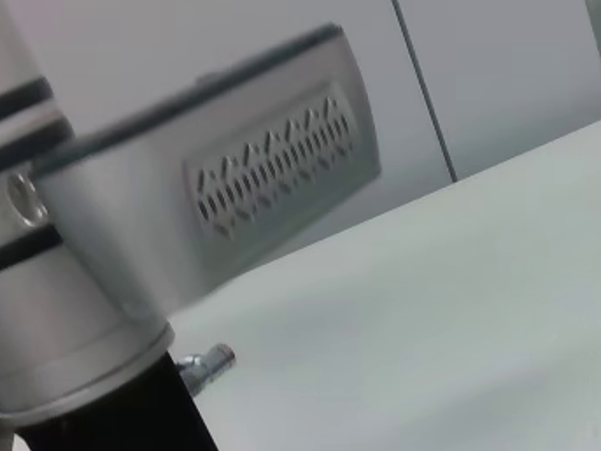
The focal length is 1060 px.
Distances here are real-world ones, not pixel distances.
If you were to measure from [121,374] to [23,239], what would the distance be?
0.150 feet

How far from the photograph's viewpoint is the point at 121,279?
28.2cm

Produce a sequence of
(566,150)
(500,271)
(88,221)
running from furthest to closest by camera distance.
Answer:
1. (566,150)
2. (500,271)
3. (88,221)

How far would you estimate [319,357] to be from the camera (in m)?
0.619

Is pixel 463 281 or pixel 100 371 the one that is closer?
pixel 100 371

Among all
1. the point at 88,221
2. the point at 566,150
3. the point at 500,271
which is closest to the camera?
the point at 88,221

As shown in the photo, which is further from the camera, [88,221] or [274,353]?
[274,353]

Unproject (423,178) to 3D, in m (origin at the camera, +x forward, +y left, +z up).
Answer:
(0.811, -0.093, 0.037)

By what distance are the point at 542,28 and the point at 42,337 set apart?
22.34 inches

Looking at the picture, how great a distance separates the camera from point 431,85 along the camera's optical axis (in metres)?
0.785

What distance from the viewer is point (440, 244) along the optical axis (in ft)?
2.259

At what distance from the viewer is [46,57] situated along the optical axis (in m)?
0.753

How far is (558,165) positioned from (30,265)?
0.503 metres

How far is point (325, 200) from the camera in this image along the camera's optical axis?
31.1 cm

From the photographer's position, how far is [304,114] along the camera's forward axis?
30.5 cm

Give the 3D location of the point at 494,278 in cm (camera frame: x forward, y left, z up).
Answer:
(62.2, -11.5, -3.1)

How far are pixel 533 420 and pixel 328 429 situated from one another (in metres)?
0.115

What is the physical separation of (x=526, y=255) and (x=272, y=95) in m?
0.368

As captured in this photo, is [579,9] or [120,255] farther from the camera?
[579,9]

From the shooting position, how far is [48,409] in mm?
302

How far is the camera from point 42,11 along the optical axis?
2.431ft

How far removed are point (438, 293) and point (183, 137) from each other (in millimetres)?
373

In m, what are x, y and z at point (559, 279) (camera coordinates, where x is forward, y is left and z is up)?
(0.590, -0.146, -0.030)
